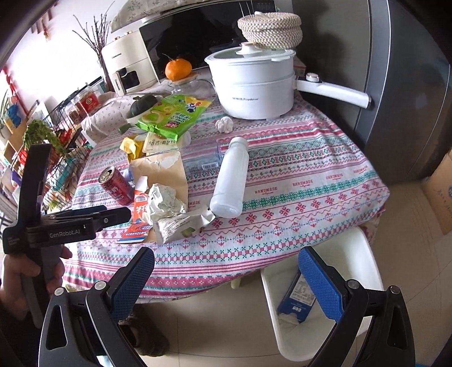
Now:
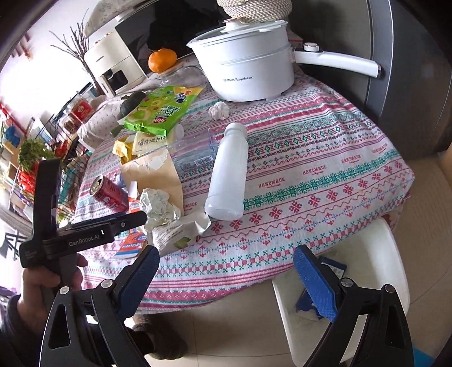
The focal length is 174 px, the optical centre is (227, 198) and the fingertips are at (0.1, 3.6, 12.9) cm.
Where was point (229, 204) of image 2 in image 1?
[232, 202]
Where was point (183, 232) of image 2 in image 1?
[189, 222]
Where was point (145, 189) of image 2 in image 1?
[155, 183]
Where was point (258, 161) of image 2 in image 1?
[255, 171]
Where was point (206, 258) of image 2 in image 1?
[206, 248]
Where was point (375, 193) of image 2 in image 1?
[352, 205]
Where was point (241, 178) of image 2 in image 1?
[242, 183]
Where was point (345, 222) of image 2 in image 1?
[325, 226]
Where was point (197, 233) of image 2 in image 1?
[201, 225]
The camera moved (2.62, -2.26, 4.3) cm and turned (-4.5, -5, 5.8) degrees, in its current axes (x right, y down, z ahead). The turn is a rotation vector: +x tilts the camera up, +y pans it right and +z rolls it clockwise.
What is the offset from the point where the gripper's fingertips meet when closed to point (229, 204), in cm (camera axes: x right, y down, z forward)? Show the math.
Match in image 1: (232, 202)
Lens distortion: small
Without the rotation = (232, 202) rotated by (4.5, 5, -5.8) degrees = (247, 187)
Disparity in x = 247 - 229 = 18 px
Pixels from centre = 247 - 227 = 20 px
Depth = (focal length * move right - pixels from centre * move ahead) / disparity = (174 * 2.62 - 20 * 4.3) / 18 = (455.88 - 86) / 18 = 369.88 / 18 = 20.5 cm
Right of the camera = (x - centre x) * depth / focal length = (229 - 227) * 20.5 / 174 = 0.2 cm
Down from the camera = (y - centre y) * depth / focal length = (204 - 198) * 20.5 / 174 = 0.7 cm
Offset = (right, down, depth) - fingertips = (0.2, 0.7, 20.5) - (0.1, 3.6, 12.9) = (0.1, -2.9, 7.6) cm
Would the fingertips close on that exact spot? no
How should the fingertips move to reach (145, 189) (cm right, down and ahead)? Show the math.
Match in image 1: (155, 183)
Lens distortion: small
Without the rotation = (155, 183) rotated by (4.5, 5, -5.8) degrees = (170, 176)
Disparity in x = 170 - 145 = 25 px
Pixels from centre = 170 - 227 = -57 px
Depth = (focal length * move right - pixels from centre * move ahead) / disparity = (174 * 2.62 - (-57) * 4.3) / 25 = (455.88 - (-245.1)) / 25 = 700.98 / 25 = 28.0 cm
Right of the camera ~ -14.3 cm
Down from the camera ~ -1.7 cm
Offset = (right, down, depth) - fingertips = (-14.3, -1.7, 28.0) - (0.1, 3.6, 12.9) = (-14.4, -5.3, 15.1) cm
Would the fingertips close on that exact spot? no
